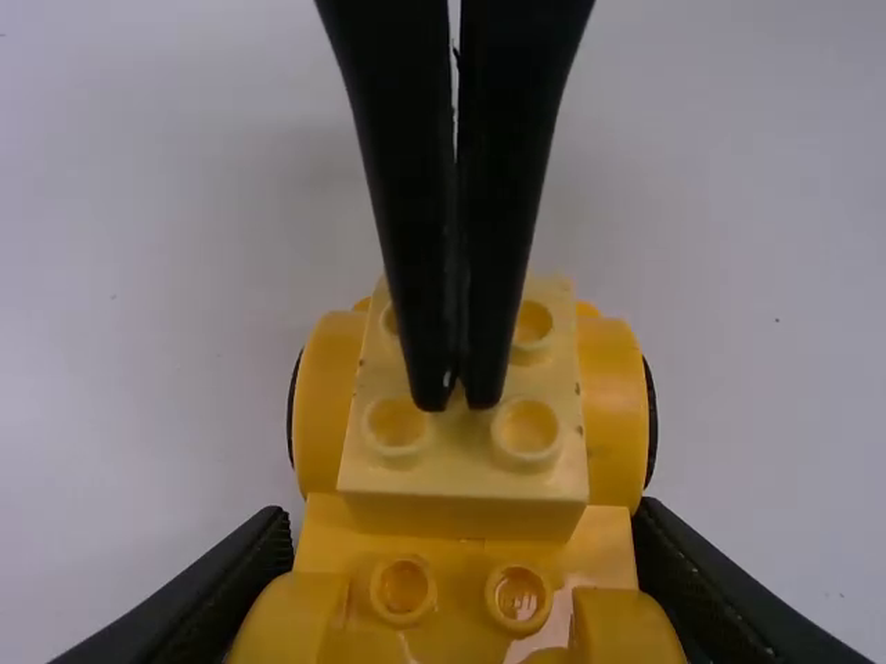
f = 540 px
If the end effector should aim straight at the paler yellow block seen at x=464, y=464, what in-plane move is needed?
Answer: right: 1 mm, up: 28 mm
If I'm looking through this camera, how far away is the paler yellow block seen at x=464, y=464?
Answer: ~68 mm
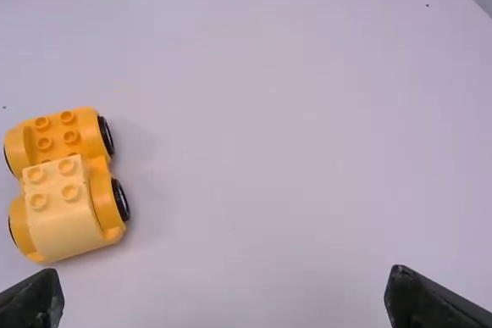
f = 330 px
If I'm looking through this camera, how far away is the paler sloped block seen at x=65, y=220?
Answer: ~171 mm
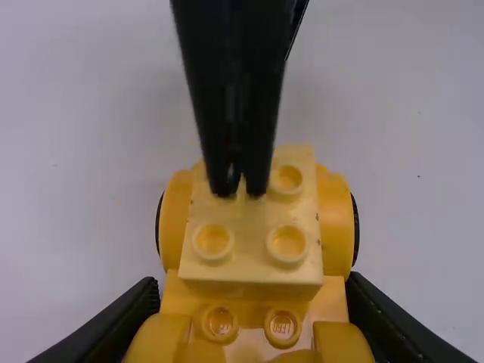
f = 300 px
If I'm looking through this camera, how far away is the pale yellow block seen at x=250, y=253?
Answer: ~69 mm
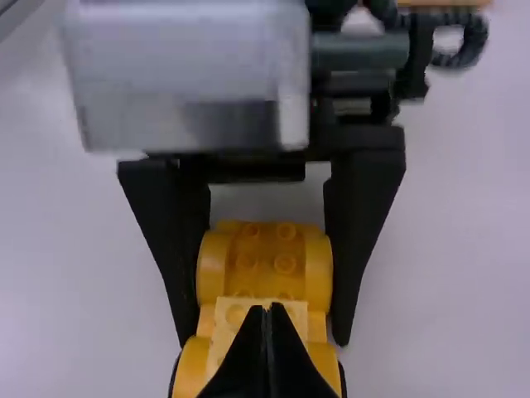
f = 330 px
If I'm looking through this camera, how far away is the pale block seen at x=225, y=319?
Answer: ~111 mm
